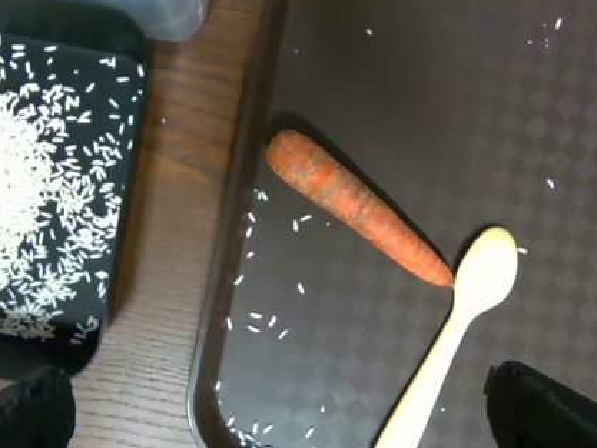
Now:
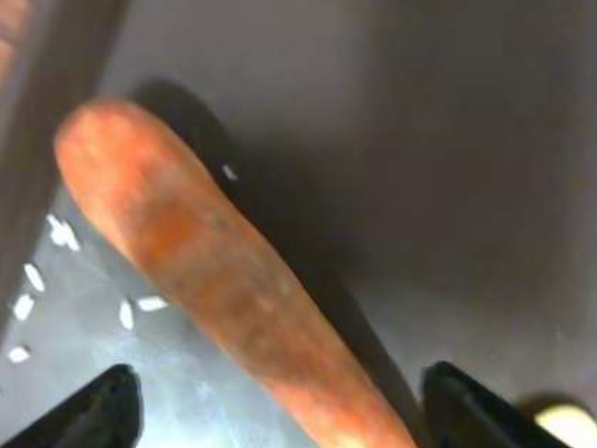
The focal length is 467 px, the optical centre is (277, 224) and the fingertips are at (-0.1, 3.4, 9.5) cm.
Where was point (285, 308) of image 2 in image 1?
[370, 196]
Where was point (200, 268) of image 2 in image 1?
[336, 185]
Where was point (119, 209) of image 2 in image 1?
[303, 168]
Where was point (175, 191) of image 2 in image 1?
[321, 158]
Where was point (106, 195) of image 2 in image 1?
[297, 163]
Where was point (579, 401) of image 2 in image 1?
[499, 224]
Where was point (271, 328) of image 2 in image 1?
[367, 205]
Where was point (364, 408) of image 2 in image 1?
[409, 233]
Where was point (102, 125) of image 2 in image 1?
[290, 138]
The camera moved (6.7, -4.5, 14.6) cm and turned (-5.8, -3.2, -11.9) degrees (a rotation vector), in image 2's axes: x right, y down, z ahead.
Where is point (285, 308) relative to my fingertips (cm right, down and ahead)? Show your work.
In image 1: (370, 196)
Lens distortion: small
With the camera's turn undone = (370, 196) rotated by (5.8, 3.2, 11.9) degrees = (407, 171)
Shift in y = 171 - 308 = -137 px
Pixels from centre = 171 - 224 = -53 px
Depth = (focal length * move down - pixels from centre * move ahead) / shift = (467 * (-4.5) - (-53) * 14.6) / (-137) = (-2101.5 - (-773.8)) / (-137) = -1327.7 / (-137) = 9.7 cm
Right of the camera = (x - centre x) * depth / focal length = (285 - 277) * 9.7 / 467 = 0.2 cm
Down from the camera = (y - centre y) * depth / focal length = (308 - 224) * 9.7 / 467 = 1.7 cm
From the fingertips = (right, down, depth) - fingertips = (0.2, 1.7, 9.7) - (-0.1, 3.4, 9.5) = (0.3, -1.7, 0.2) cm
Would closing now pinch that exact spot? maybe
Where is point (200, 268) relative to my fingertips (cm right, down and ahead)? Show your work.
In image 1: (336, 185)
Lens distortion: small
With the camera's turn undone = (336, 185) rotated by (5.8, 3.2, 11.9) degrees = (375, 153)
Shift in x = 375 - 200 = 175 px
Pixels from centre = 375 - 277 = 98 px
Depth = (focal length * move right - pixels from centre * move ahead) / shift = (467 * 6.7 - 98 * 14.6) / 175 = (3128.9 - 1430.8) / 175 = 1698.1 / 175 = 9.7 cm
Right of the camera = (x - centre x) * depth / focal length = (200 - 277) * 9.7 / 467 = -1.6 cm
Down from the camera = (y - centre y) * depth / focal length = (268 - 224) * 9.7 / 467 = 0.9 cm
From the fingertips = (right, down, depth) - fingertips = (-1.6, 0.9, 9.7) - (-0.1, 3.4, 9.5) = (-1.5, -2.5, 0.2) cm
Would closing now pinch that exact spot? no
